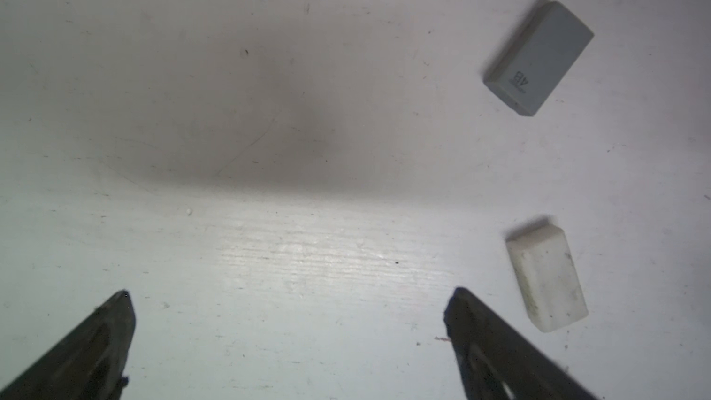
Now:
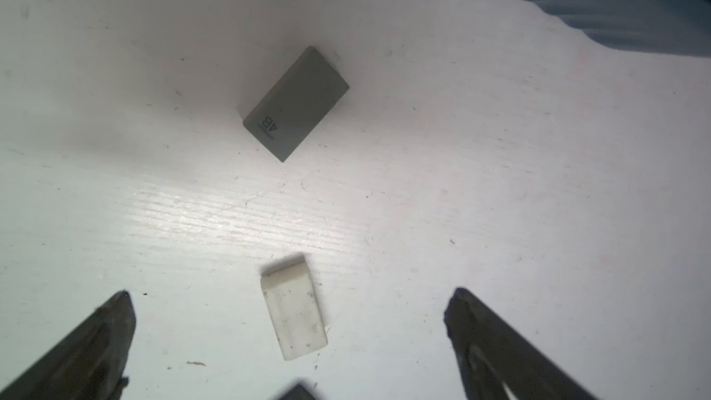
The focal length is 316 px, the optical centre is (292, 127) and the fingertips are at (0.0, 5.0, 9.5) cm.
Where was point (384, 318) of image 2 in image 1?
[637, 289]
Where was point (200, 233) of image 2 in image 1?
[446, 198]
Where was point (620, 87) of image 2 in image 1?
out of view
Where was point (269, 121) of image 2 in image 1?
[520, 76]
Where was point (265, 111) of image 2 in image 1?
[511, 68]
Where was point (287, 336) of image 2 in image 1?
[546, 303]
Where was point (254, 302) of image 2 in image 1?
[499, 270]
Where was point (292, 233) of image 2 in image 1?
[535, 194]
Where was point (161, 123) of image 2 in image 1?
[411, 92]
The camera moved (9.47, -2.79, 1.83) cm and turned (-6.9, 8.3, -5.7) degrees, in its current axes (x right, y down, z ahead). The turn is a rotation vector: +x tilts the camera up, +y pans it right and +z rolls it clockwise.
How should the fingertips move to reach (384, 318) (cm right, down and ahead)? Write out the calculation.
In image 1: (637, 289)
Lens distortion: small
Without the rotation = (637, 289) rotated by (6.9, -8.3, 5.7) degrees = (524, 253)
Shift in x = 524 - 384 = 140 px
Pixels from centre = 524 - 292 = 232 px
Depth = (focal length * move right - pixels from centre * move ahead) / shift = (316 * 9.47 - 232 * 1.83) / 140 = (2992.52 - 424.56) / 140 = 2567.96 / 140 = 18.3 cm
Right of the camera ~ 5.3 cm
Down from the camera ~ 10.4 cm
Offset = (right, down, depth) - fingertips = (5.3, 10.4, 18.3) - (0.0, 5.0, 9.5) = (5.3, 5.4, 8.8) cm
Is that point where the fingertips would close? no
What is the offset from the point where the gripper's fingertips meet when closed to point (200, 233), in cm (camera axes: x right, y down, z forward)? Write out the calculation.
In image 1: (446, 198)
Lens distortion: small
Without the rotation = (446, 198) rotated by (6.9, -8.3, 5.7) degrees = (385, 168)
Shift in x = 385 - 200 = 185 px
Pixels from centre = 385 - 292 = 93 px
Depth = (focal length * move right - pixels from centre * move ahead) / shift = (316 * 9.47 - 93 * 1.83) / 185 = (2992.52 - 170.19) / 185 = 2822.33 / 185 = 15.3 cm
Right of the camera ~ -4.4 cm
Down from the camera ~ 4.8 cm
Offset = (right, down, depth) - fingertips = (-4.4, 4.8, 15.3) - (0.0, 5.0, 9.5) = (-4.4, -0.2, 5.8) cm
Is that point where the fingertips would close? no
